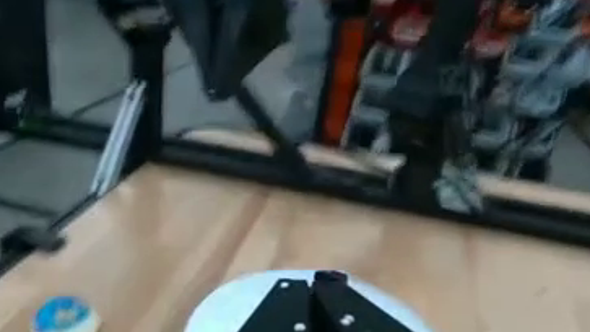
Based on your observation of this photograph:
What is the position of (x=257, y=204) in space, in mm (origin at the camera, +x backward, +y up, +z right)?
(-642, -47, -47)

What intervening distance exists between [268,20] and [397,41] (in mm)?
1875

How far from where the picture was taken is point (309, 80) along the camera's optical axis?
269.6 cm

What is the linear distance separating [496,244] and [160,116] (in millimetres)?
450

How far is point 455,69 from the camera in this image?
61.1 cm

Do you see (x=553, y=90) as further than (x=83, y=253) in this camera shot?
Yes

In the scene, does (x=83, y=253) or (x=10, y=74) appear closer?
(x=83, y=253)

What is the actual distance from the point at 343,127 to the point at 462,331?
6.721 ft

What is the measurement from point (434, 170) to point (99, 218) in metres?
0.396

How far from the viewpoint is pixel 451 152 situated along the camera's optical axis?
2.096 feet

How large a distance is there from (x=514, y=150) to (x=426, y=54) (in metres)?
1.694

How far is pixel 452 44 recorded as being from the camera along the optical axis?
1.975 ft

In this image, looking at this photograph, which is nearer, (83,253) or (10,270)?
(10,270)

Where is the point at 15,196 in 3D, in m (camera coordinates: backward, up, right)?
(-2.305, -0.136, -1.276)

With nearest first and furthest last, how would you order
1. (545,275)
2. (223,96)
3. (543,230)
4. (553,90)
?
(223,96) < (545,275) < (543,230) < (553,90)

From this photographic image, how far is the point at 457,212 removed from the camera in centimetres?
65.1

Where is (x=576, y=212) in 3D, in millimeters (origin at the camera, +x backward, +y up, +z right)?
(-696, -60, 358)

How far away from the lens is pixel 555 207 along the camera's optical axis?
0.707 m

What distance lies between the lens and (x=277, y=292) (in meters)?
0.094

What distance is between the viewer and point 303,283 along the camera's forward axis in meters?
0.099

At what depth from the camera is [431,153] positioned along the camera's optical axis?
2.114 ft

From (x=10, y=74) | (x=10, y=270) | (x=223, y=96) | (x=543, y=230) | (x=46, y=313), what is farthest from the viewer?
(x=10, y=74)

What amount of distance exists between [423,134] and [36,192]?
220.4 cm
